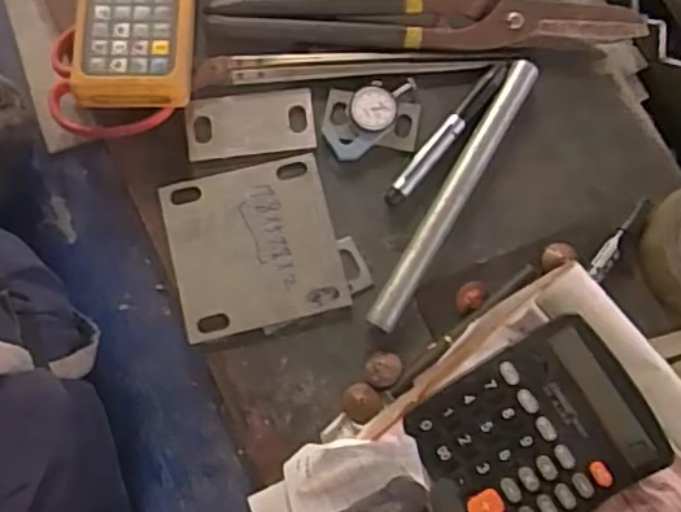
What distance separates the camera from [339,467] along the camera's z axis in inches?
19.50

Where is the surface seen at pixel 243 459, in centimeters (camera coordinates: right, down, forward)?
(-7.1, 14.8, 52.8)

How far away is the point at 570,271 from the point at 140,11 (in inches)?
14.66

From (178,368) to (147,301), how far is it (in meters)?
0.06

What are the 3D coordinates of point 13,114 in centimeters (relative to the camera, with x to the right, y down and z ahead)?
(-24.6, -10.7, 53.6)

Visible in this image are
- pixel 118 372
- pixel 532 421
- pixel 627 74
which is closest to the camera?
pixel 532 421

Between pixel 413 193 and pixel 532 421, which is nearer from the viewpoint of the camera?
pixel 532 421

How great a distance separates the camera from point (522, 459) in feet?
1.62

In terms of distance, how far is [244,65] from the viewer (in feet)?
1.88

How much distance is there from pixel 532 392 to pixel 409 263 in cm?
12.4

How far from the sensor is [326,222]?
0.56m

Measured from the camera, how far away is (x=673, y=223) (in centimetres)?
55.1

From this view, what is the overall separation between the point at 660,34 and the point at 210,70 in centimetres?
36.4

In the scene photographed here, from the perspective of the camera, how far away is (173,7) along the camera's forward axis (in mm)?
549

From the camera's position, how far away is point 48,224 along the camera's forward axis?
1.862 feet

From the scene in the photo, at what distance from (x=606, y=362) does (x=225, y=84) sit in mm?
351

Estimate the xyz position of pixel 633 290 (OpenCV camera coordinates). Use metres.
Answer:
(0.225, 0.027, 0.565)

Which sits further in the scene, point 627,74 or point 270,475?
point 627,74

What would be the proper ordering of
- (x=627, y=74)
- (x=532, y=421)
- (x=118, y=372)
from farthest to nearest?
1. (x=627, y=74)
2. (x=118, y=372)
3. (x=532, y=421)

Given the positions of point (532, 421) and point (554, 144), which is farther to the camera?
point (554, 144)

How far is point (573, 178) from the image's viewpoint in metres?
0.58

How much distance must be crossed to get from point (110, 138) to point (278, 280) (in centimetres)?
17.9

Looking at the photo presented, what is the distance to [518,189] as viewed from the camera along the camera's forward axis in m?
0.57
